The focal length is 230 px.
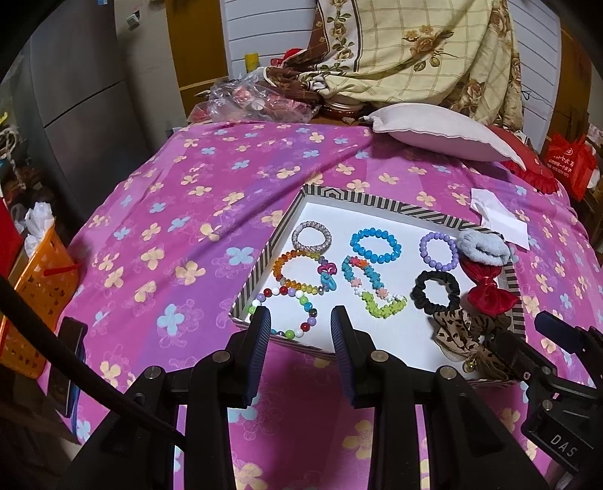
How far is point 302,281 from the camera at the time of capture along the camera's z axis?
0.273 metres

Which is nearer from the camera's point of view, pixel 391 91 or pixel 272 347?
pixel 272 347

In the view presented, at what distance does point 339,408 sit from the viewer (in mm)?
181

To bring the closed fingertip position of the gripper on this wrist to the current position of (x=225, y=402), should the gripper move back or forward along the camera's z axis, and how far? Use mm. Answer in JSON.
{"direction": "back", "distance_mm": 66}

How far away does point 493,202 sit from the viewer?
0.339 meters

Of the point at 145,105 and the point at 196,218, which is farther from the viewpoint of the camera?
the point at 145,105

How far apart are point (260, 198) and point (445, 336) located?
31.6 centimetres

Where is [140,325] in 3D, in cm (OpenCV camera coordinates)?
(-21.0, 9.3, 23.6)

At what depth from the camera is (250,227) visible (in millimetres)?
339

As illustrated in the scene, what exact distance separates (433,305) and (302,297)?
0.153 metres

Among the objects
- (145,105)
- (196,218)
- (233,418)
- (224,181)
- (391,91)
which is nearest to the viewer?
(233,418)

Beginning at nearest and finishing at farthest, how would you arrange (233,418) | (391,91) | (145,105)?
(233,418)
(391,91)
(145,105)

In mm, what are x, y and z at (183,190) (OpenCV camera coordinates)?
(-244, -128, 423)

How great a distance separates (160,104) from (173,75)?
23.5cm

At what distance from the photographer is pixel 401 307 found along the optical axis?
24.2cm

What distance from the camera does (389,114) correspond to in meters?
0.432

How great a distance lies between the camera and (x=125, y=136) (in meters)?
0.872

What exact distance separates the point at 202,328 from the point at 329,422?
0.556 feet

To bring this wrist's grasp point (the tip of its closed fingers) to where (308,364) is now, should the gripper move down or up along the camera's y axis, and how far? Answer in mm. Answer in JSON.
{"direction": "down", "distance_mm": 76}

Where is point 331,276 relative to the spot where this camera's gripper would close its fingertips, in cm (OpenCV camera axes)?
(3.5, -0.7, 13.9)

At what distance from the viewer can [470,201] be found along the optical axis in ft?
1.222

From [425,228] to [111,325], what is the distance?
0.485 meters

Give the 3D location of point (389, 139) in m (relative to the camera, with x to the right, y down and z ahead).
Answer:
(0.230, -0.296, 0.523)

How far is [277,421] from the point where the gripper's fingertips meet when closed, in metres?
0.133

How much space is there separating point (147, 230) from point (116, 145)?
3.264ft

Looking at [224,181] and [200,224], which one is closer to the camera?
[200,224]

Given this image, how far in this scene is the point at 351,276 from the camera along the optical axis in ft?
0.890
